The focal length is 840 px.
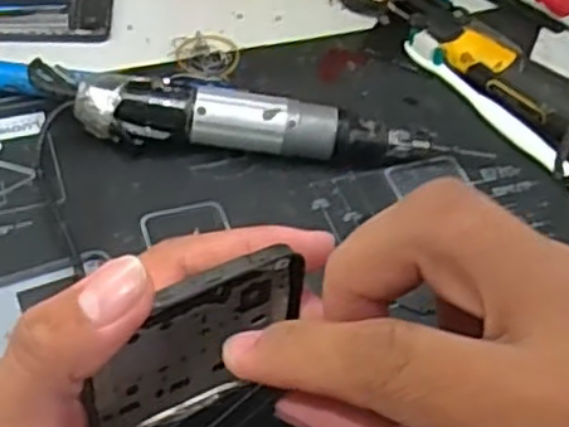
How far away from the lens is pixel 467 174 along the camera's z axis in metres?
0.509

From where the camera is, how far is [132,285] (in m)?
0.218

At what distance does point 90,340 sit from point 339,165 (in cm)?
30.8

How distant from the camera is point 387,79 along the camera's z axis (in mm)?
551

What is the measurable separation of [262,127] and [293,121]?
18 mm

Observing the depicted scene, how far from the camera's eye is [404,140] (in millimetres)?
491

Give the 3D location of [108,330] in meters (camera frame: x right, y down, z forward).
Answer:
(-0.045, 0.030, 0.214)

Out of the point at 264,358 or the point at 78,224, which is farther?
the point at 78,224

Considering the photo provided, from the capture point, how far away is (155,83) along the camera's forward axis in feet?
1.553

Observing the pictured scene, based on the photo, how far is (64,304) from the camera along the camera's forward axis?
0.700ft

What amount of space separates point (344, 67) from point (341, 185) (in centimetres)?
10.1

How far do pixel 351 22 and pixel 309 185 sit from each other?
0.158m

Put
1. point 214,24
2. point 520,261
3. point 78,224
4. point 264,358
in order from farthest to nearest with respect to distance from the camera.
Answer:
point 214,24
point 78,224
point 264,358
point 520,261

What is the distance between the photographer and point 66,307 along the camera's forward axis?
8.36 inches

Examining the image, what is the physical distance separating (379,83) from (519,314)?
37.3 cm

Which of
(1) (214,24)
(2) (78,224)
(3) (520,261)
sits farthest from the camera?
(1) (214,24)

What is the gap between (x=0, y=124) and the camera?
49.4 centimetres

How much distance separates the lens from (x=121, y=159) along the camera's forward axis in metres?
0.484

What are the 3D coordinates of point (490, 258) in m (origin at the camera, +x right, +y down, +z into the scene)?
(0.045, 0.010, 0.189)

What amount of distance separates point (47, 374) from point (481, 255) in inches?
4.30

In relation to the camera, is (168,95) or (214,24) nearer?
(168,95)

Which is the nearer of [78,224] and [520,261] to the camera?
[520,261]

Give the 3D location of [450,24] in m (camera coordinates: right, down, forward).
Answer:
(0.107, -0.124, 0.562)
